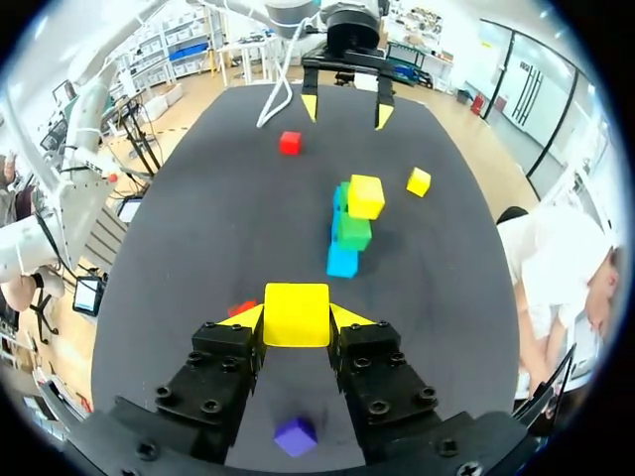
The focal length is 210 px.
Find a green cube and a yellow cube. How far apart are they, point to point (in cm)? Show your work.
Green cube: at (353, 230), depth: about 20.2 cm
Yellow cube: at (296, 307), depth: about 8.3 cm
Gap in the image plane: about 6.1 cm
Depth gap = 20.2 - 8.3 = 11.9 cm
Total distance = sqrt(gap in the image plane^2 + depth gap^2) = sqrt(6.1^2 + 11.9^2) = 13.4 cm
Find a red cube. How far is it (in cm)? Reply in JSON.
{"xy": [292, 139], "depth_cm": 32.9}
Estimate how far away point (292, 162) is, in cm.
34.0
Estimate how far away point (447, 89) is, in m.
2.86
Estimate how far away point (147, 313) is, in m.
0.20
